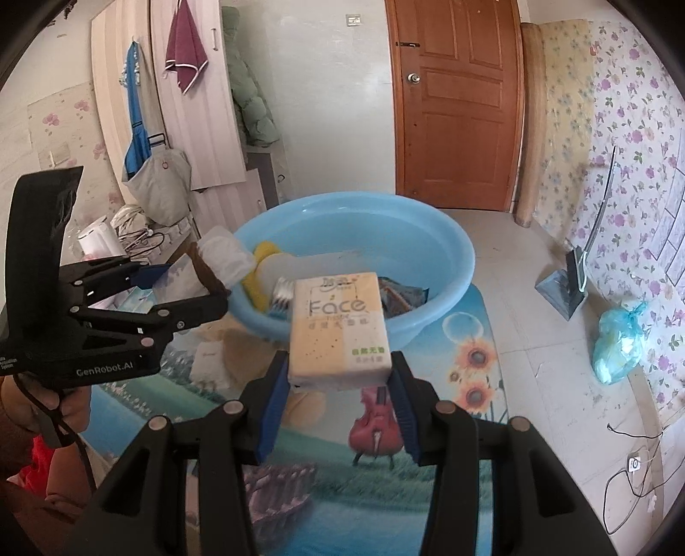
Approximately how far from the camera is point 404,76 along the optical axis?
42.25 inches

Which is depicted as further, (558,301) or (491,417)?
(558,301)

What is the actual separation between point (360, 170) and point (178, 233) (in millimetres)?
1110

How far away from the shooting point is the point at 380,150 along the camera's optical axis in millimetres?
1406

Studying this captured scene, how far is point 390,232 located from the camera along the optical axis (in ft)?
1.061

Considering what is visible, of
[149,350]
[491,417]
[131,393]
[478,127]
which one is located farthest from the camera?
[478,127]

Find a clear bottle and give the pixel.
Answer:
(282, 274)

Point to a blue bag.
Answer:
(620, 342)

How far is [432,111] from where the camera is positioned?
120.0 centimetres

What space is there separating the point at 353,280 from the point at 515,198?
1.905 m

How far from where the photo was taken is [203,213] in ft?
3.281

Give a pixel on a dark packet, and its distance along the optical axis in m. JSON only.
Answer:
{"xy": [402, 295], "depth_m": 0.257}

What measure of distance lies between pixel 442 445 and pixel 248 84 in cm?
137.6

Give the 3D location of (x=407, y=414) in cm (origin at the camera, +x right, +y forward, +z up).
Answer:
(2.3, 8.1, -4.3)

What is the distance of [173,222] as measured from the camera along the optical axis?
0.865 meters

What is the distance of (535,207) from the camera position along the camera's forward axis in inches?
51.95

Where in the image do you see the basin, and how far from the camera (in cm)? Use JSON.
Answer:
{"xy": [449, 257], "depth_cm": 24.0}

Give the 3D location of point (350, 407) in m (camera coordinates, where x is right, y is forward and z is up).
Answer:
(0.010, 0.210, -0.101)

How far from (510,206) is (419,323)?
1899 mm

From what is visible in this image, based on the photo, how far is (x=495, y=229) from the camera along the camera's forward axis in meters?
1.399

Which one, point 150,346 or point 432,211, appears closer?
point 150,346
